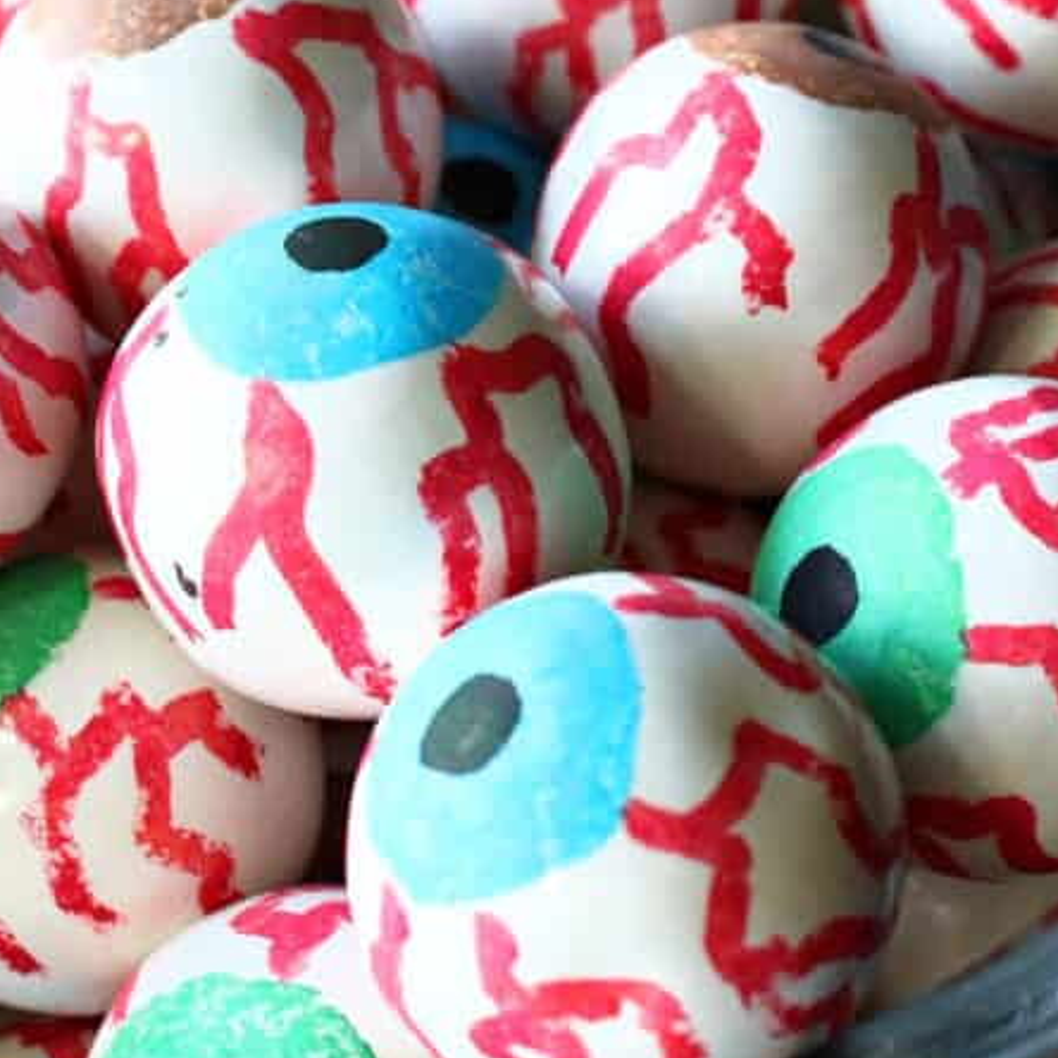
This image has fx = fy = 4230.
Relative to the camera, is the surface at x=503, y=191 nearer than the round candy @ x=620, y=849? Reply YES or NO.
NO

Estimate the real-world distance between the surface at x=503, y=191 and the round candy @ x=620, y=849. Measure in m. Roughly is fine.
0.06 m

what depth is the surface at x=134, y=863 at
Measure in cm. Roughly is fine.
21 cm

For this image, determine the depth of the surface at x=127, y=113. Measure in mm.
220 mm

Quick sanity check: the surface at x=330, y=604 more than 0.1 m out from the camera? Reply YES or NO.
YES

